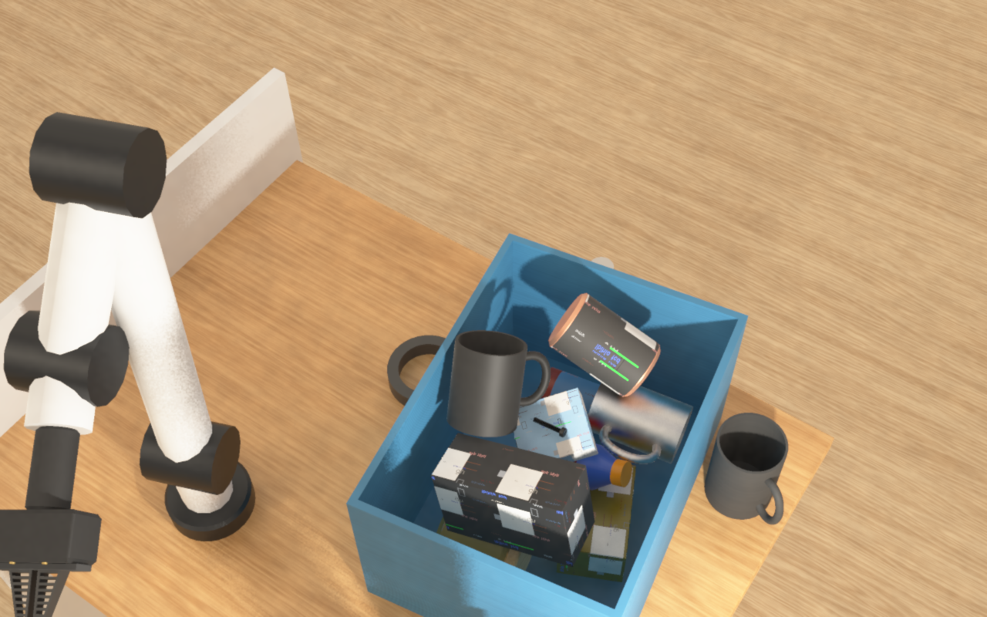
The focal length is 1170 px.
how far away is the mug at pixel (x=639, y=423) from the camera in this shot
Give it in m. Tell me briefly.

It's roughly 1.4 meters from the lens.

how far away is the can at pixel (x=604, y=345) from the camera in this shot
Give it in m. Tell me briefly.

It's roughly 1.3 meters from the lens.

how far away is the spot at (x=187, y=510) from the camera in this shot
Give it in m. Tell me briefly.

It's roughly 1.4 meters from the lens.

